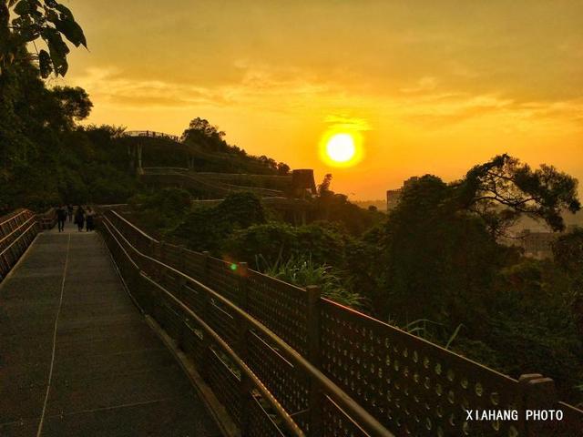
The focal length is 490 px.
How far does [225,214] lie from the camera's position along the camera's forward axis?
1770 centimetres

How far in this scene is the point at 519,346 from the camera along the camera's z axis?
15.4 meters

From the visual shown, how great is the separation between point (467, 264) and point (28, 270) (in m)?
14.5

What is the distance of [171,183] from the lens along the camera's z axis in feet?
223

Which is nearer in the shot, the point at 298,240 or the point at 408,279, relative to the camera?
the point at 298,240

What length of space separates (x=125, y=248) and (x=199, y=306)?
7.73 meters

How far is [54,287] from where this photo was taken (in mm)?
12766

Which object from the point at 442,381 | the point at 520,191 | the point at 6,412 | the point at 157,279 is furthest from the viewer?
the point at 520,191

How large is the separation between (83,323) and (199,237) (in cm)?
804

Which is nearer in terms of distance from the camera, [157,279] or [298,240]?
[157,279]

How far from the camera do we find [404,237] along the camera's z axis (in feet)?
55.7

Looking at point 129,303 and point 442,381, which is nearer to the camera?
point 442,381

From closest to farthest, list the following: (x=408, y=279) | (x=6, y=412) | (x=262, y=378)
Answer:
(x=262, y=378)
(x=6, y=412)
(x=408, y=279)

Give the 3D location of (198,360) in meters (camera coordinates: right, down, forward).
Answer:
(-1.15, 1.75, 5.96)

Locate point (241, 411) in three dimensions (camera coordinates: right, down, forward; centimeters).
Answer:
(-43, 167, 420)

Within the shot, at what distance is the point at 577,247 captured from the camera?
816 inches

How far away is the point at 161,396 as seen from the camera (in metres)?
5.46

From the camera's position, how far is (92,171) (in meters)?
68.6

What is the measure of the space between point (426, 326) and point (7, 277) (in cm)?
1215

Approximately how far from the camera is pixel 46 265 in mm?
16422

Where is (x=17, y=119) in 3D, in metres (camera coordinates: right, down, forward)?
(-14.08, -5.08, 24.98)

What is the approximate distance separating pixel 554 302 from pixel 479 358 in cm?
1157

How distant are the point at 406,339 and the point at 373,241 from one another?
17.4 meters
